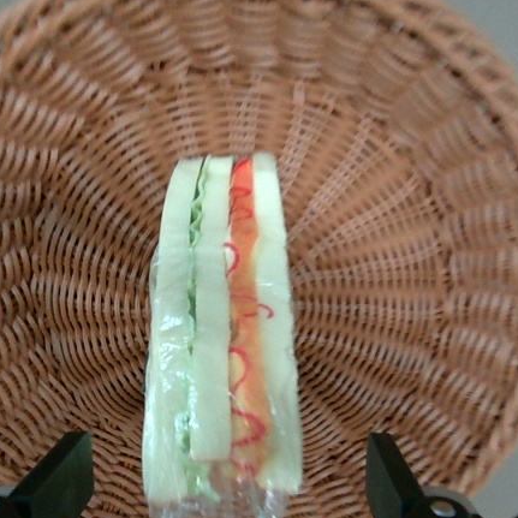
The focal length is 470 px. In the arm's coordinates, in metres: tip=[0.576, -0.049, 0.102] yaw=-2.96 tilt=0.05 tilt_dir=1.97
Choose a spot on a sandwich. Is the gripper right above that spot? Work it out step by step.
Sandwich: at (222, 357)
Going straight down, the gripper lands at: (233, 440)
Gap right in the image ~ -0.003 m
Gap up in the image ~ 0.032 m
Image right, in the arm's axes = (cos(yaw), sin(yaw)) = (cos(-2.96), sin(-2.96)) = (-0.984, -0.181)
Image up, in the arm's axes = (-sin(yaw), cos(yaw)) = (0.181, -0.984)
Move = gap right * image right + gap up * image up = -0.003 * (-0.984, -0.181) + 0.032 * (0.181, -0.984) = (0.009, -0.031) m
New position = tip + move = (0.576, -0.049) + (0.009, -0.031) = (0.585, -0.080) m
Length of the move = sqrt(0.009**2 + (-0.031)**2) = 0.032 m
Lined up (within 0.02 m)? 0.032 >= 0.02, so no
